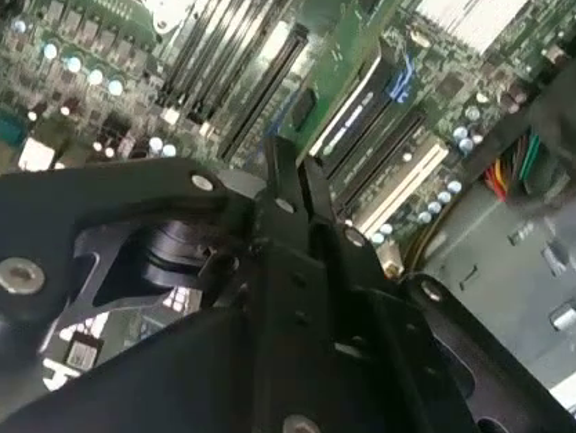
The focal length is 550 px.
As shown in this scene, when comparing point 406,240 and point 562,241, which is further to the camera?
point 406,240

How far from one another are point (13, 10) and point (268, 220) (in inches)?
9.86

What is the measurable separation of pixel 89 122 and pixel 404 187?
0.196 metres

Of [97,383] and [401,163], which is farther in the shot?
[401,163]

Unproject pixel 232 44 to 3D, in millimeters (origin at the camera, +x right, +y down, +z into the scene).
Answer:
(-31, -94, 298)

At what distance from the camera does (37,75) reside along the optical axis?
31.3 cm

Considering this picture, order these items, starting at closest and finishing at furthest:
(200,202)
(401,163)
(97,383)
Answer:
1. (97,383)
2. (200,202)
3. (401,163)

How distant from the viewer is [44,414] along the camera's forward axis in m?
0.061

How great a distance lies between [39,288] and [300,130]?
0.367 ft

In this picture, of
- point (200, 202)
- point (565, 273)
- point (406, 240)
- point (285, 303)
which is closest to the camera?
point (285, 303)

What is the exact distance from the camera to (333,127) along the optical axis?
0.820 feet

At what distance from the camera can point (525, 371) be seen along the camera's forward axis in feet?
0.372

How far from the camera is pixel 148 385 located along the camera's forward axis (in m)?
0.071

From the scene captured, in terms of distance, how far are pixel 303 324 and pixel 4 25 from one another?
0.292 m

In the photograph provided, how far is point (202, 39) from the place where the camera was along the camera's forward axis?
0.975 feet

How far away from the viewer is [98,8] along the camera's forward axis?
289 mm

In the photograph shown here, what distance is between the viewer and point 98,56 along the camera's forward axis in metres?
0.305

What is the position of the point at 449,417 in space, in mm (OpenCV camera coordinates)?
(23, 29, 81)

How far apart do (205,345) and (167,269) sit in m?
0.035

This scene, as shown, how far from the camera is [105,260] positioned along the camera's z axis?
0.102 metres

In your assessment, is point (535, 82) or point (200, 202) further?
point (535, 82)

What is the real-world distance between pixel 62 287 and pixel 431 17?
0.255 m

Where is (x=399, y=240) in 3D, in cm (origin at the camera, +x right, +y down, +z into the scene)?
(7.3, 1.5, 36.9)
